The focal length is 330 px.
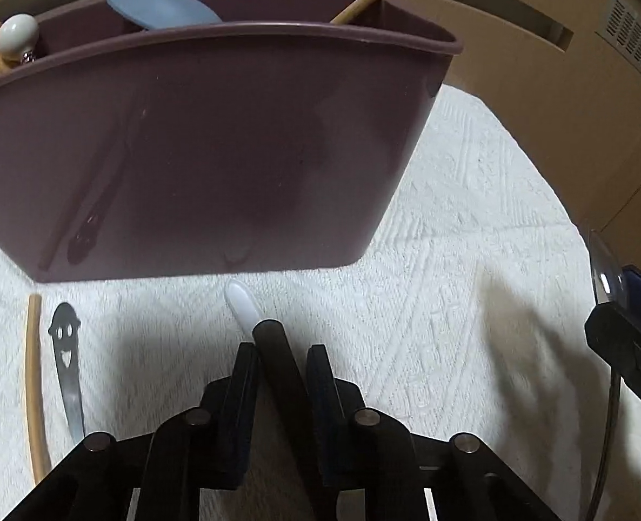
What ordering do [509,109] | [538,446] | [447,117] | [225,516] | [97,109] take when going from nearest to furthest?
[97,109] < [225,516] < [538,446] < [447,117] < [509,109]

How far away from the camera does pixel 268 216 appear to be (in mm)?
115

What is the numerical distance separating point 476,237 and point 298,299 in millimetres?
111

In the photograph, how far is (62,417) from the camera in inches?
3.74

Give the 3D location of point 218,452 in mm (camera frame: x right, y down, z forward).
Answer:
(-23, 46, 67)

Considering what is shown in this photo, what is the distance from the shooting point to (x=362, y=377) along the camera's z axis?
0.423 feet

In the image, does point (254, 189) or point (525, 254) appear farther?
point (525, 254)

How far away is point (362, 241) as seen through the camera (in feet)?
0.470

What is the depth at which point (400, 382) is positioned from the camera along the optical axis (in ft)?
0.426

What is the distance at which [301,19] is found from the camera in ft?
0.380

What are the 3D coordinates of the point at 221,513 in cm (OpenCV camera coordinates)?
(-3.3, 9.2, 9.1)

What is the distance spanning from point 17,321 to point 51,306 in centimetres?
2.3

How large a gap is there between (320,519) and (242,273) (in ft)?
0.355

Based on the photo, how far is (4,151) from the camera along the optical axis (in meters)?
0.061

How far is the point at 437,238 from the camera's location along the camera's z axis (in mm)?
173

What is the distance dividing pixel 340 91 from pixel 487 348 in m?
0.132

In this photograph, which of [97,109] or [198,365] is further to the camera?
[198,365]

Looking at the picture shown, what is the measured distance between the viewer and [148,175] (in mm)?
87

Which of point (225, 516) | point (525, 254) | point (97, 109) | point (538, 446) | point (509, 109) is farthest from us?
point (509, 109)

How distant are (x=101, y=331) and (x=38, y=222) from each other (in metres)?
0.055

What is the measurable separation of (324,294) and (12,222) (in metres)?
0.136

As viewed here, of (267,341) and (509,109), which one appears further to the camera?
(509,109)

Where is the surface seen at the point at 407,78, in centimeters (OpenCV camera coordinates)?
(2.4, -4.7, 7.5)
